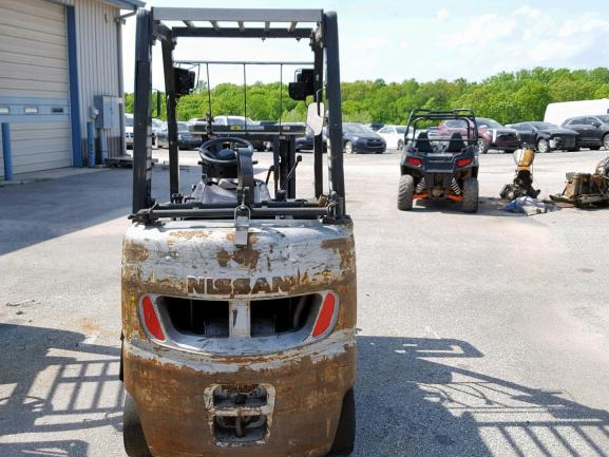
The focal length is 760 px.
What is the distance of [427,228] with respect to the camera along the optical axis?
41.6ft

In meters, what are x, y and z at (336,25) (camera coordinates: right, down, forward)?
(0.18, -1.17, 4.42)

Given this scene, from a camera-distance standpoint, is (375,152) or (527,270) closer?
(527,270)

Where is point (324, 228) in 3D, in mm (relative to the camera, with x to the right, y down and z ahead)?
(101, 0, 3847)

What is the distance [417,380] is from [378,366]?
37cm

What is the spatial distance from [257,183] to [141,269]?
1573 millimetres

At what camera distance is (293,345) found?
12.3 ft

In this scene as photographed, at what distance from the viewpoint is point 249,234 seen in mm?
3688

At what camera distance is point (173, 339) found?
3.76 metres

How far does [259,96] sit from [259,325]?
18.4 ft

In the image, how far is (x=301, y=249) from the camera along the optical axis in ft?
12.2

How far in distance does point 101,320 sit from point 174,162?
6.42 ft

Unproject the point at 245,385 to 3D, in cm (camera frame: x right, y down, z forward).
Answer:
(-29, 77, 373)

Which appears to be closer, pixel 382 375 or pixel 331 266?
pixel 331 266

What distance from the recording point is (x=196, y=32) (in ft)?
17.3

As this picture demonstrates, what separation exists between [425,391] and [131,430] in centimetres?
220

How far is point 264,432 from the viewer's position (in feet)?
12.6

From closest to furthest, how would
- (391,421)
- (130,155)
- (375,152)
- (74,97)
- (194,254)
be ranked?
(194,254) → (391,421) → (74,97) → (130,155) → (375,152)

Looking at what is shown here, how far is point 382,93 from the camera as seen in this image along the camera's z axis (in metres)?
66.4

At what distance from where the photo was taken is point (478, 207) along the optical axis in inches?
596

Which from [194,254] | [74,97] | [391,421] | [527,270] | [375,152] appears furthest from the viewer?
[375,152]

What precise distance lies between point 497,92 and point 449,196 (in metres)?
50.3

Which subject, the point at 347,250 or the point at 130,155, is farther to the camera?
the point at 130,155
